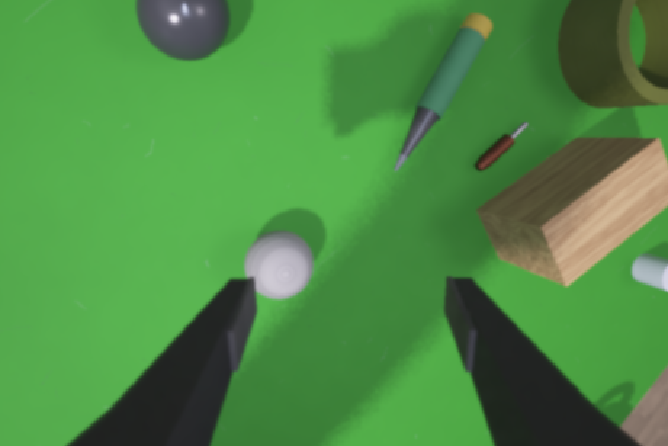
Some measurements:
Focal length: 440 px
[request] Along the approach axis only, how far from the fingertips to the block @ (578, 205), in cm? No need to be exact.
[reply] 13 cm
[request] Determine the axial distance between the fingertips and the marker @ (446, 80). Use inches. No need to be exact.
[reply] 6 in
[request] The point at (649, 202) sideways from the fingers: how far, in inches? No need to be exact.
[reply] 8 in to the right
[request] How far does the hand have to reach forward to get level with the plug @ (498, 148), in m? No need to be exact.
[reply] 0.18 m
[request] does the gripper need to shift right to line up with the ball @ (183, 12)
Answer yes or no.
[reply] No
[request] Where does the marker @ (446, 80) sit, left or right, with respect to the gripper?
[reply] Right
